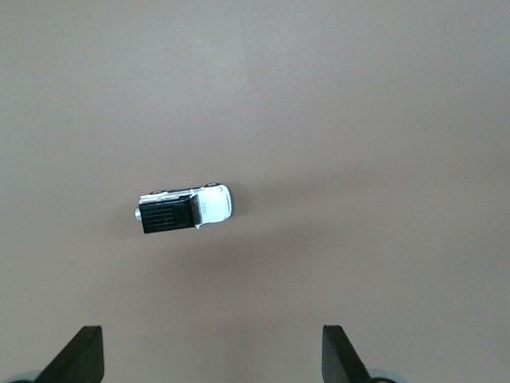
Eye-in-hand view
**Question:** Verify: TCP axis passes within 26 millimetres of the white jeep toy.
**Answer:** No

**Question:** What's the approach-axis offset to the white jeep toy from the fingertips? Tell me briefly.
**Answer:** 339 millimetres ahead.

